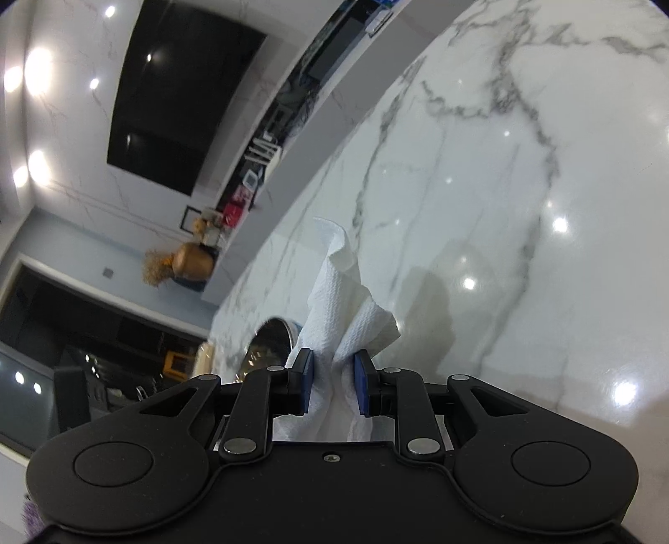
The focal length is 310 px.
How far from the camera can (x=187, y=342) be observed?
10.193ft

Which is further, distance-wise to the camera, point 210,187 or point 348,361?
point 210,187

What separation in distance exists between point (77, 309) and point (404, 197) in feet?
11.179

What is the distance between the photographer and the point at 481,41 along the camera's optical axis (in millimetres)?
239

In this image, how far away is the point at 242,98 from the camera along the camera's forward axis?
148.0 cm

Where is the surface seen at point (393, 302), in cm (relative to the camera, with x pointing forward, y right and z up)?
(24.2, 4.8, -1.6)

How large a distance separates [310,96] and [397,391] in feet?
5.976

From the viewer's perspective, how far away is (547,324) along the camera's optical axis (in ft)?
0.419

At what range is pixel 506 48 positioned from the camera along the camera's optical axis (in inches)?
7.96

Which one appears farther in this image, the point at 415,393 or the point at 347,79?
the point at 347,79

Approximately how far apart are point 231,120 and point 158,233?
134.8cm

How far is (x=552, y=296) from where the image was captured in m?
0.130

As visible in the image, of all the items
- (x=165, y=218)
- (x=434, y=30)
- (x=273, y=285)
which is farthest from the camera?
(x=165, y=218)

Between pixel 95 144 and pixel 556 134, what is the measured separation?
8.298 ft

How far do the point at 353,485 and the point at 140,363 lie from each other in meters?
3.789

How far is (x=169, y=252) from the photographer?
2.630 metres

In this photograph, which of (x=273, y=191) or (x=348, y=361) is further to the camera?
(x=273, y=191)

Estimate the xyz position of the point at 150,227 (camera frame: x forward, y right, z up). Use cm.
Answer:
(235.2, -156.6, 46.2)

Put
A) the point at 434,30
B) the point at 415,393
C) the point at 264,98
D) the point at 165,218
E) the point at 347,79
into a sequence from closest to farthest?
the point at 415,393, the point at 434,30, the point at 347,79, the point at 264,98, the point at 165,218

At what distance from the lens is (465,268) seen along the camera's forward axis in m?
0.191

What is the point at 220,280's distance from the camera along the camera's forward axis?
8.200 ft

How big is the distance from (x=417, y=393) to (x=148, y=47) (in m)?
1.869

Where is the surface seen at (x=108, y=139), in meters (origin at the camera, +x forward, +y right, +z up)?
(1.603, -1.563, 0.992)
